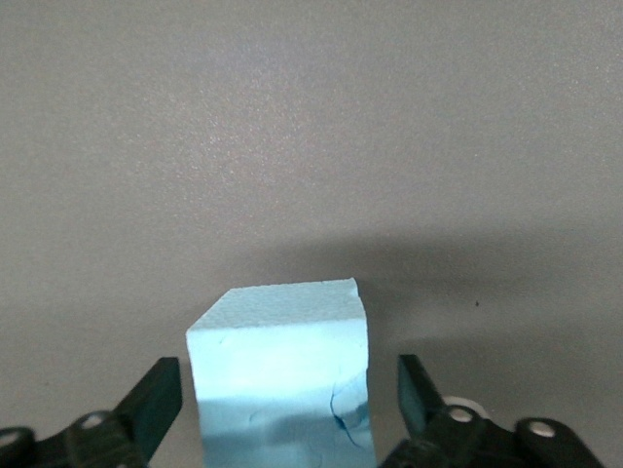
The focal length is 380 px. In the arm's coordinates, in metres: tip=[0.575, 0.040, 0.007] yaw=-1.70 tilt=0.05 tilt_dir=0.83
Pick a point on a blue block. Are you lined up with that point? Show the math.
Blue block: at (282, 381)
Going straight down, the gripper lands at: (290, 381)
Gap right in the image ≈ 0.002 m
Gap up in the image ≈ 0.020 m
Image right, in the arm's axes = (cos(yaw), sin(yaw)) = (cos(-1.70), sin(-1.70)) = (-0.129, -0.992)
Image up, in the arm's axes = (-sin(yaw), cos(yaw)) = (0.992, -0.129)
Move = gap right * image right + gap up * image up = 0.002 * (-0.129, -0.992) + 0.020 * (0.992, -0.129) = (0.020, -0.005) m
Goal = tip + move = (0.575, 0.040) + (0.020, -0.005) = (0.595, 0.035) m
Length of the move = sqrt(0.020^2 + (-0.005)^2) = 0.021 m
Lined up (within 0.02 m)? 0.021 >= 0.02, so no
